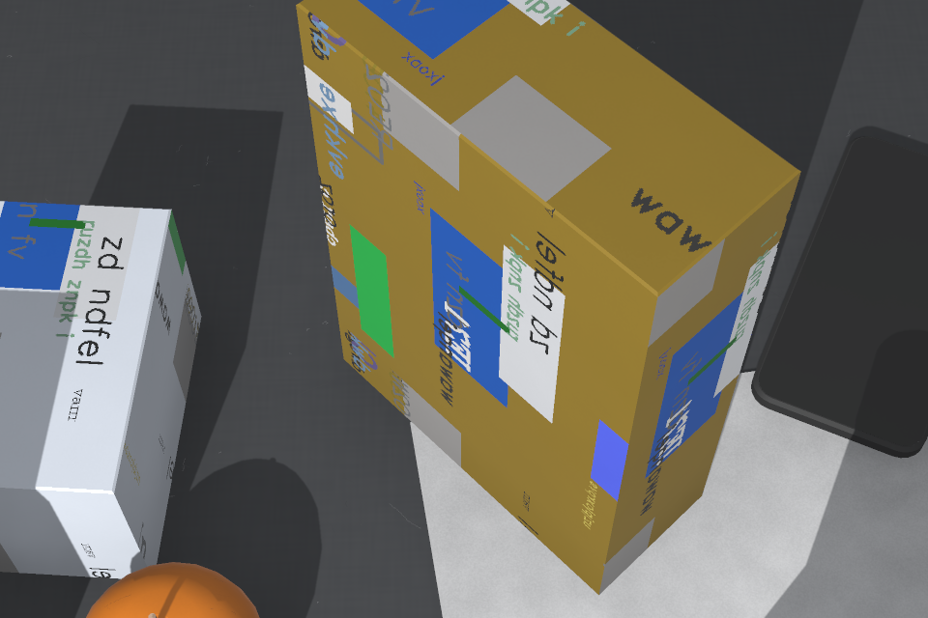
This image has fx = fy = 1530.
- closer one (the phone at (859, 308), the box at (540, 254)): The box.
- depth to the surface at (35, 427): 53.4 centimeters.
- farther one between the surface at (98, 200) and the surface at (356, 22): The surface at (98, 200).
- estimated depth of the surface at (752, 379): 63.3 centimeters.
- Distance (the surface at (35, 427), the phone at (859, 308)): 33.6 centimeters.
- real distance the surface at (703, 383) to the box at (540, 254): 8.8 centimeters.
